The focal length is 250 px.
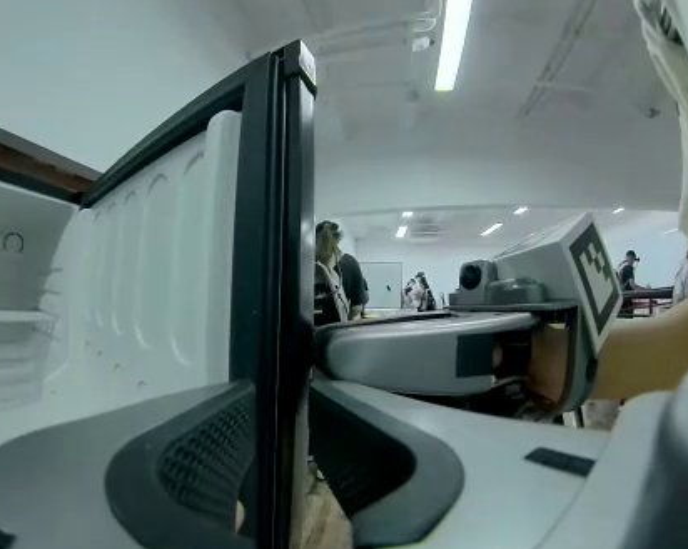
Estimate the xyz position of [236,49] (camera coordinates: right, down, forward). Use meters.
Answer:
(-0.626, -1.500, 1.189)

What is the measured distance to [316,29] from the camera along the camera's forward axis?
133.0 centimetres

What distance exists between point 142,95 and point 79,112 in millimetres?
298

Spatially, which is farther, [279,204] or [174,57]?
[174,57]

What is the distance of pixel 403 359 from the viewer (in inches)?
4.09

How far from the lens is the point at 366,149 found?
9.808ft

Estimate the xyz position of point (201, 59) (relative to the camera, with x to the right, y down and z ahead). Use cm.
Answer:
(-67.0, -112.0, 88.8)

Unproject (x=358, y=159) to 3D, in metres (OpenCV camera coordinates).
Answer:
(0.219, -1.432, 3.018)

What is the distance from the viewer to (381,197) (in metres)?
3.053

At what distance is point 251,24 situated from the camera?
1.242 m

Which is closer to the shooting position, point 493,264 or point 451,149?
point 493,264

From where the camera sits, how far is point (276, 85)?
0.102 meters

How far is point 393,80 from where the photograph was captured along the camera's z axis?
205.8 cm

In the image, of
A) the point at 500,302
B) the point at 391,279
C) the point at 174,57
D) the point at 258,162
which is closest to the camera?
the point at 258,162

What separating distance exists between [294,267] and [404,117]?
3218 millimetres

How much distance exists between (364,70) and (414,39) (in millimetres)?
657

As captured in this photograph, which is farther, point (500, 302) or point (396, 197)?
point (396, 197)

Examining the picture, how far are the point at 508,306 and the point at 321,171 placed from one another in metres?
3.245

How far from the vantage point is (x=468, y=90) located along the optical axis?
2323 mm

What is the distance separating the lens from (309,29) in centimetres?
133.1

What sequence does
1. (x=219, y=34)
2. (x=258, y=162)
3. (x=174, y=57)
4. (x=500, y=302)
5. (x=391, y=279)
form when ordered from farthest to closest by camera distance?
(x=391, y=279), (x=219, y=34), (x=174, y=57), (x=500, y=302), (x=258, y=162)

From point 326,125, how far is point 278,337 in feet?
10.584

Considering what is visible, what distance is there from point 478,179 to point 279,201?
3.432 meters
